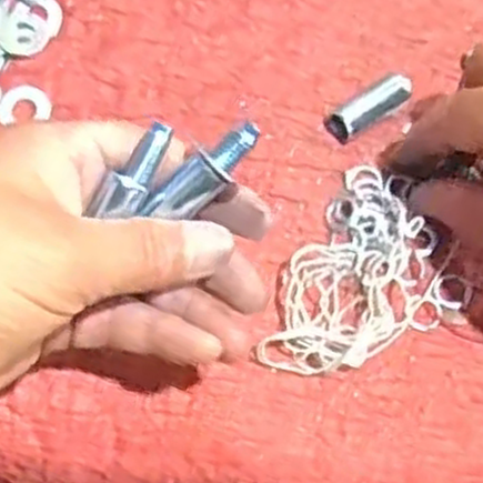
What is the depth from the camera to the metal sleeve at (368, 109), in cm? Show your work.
Edges: (329, 133), (410, 80)
Actual size parallel to the image plane ≈ 3.9 cm
Apparent size = √((410 - 329)² + (133 - 80)²) = 97 px
Focal length ≈ 850 px
Depth = focal length × actual size / apparent size = 850 × 3.9 / 97 = 34.2 cm
